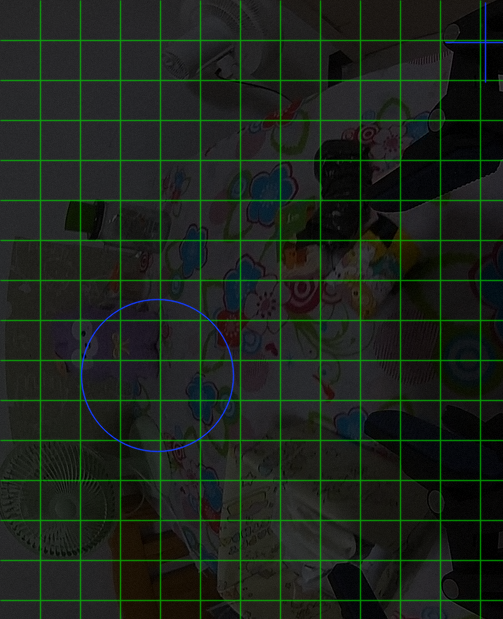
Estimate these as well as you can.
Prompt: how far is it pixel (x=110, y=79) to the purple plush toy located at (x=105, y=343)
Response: 594 mm

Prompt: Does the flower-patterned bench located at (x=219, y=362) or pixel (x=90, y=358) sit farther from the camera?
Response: pixel (x=90, y=358)

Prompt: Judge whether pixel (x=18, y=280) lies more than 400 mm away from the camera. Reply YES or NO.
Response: YES

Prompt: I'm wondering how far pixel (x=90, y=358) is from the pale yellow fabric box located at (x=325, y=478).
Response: 470 mm

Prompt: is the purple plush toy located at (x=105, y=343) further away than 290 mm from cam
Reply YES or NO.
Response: YES

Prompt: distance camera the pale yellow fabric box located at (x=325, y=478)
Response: 192 mm

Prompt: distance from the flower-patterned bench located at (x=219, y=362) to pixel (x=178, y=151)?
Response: 551 mm

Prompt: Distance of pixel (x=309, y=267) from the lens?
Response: 279 mm

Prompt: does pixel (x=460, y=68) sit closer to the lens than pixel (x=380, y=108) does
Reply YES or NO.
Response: YES

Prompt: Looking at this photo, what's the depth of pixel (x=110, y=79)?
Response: 569 mm

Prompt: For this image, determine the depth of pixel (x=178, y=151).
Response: 709 mm

